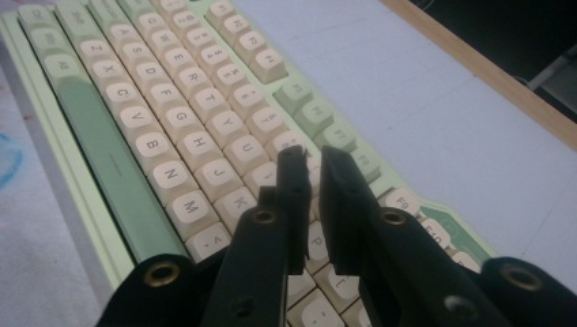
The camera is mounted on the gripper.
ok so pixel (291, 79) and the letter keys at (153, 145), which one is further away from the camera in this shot pixel (291, 79)
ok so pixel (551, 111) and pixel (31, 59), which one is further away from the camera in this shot pixel (551, 111)
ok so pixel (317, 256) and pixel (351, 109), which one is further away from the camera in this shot pixel (351, 109)
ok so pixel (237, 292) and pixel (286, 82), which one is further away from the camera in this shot pixel (286, 82)
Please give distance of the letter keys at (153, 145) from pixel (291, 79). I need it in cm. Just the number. 9
